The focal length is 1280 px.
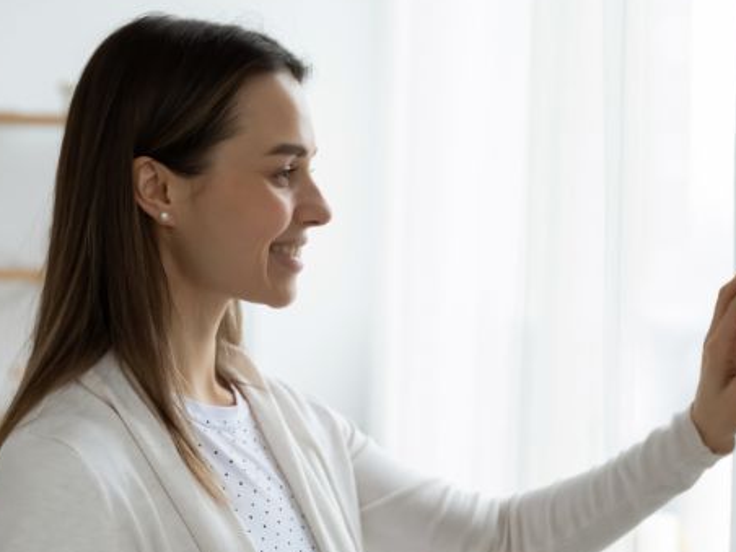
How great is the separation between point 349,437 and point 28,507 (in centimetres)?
52

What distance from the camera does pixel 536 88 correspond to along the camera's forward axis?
170 cm

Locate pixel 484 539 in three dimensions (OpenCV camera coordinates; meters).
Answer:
(0.13, 0.29, 1.43)

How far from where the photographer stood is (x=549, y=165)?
1648mm

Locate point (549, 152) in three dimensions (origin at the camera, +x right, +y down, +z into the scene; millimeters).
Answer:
(234, -159, 1643)

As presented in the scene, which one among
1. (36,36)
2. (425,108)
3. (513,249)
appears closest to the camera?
(513,249)

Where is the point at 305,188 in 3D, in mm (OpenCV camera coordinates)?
(-66, -92, 1341)

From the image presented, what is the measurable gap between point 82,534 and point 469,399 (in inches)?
48.8

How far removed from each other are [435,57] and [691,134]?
649 mm

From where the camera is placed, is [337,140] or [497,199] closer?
[497,199]

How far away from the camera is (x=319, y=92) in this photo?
11.8 feet

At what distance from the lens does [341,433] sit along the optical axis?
1.52 metres

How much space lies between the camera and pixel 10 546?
3.52ft

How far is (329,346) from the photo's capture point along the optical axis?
141 inches

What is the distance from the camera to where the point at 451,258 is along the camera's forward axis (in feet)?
7.68

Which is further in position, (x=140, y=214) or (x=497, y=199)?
(x=497, y=199)

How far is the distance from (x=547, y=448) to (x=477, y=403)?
465 mm

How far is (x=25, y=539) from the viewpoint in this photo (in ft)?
3.53

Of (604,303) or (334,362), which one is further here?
(334,362)

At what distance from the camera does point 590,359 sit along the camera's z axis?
157 centimetres

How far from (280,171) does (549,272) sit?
0.48 m

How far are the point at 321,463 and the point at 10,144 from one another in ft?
7.51

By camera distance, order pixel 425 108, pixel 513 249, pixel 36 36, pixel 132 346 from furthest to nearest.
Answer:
pixel 36 36
pixel 425 108
pixel 513 249
pixel 132 346
